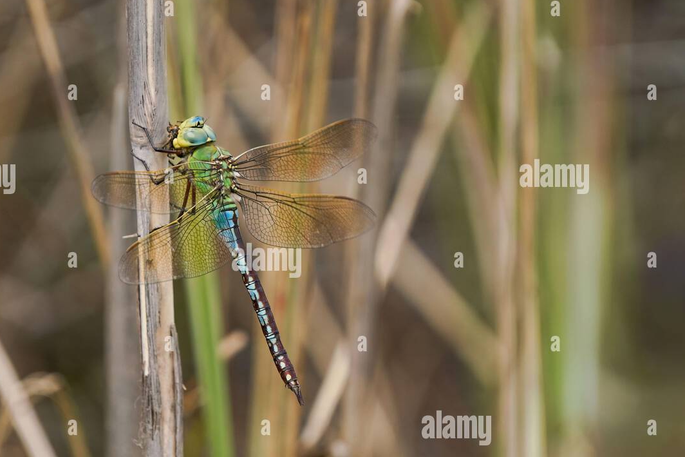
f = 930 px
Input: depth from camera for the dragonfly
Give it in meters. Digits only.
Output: 0.245
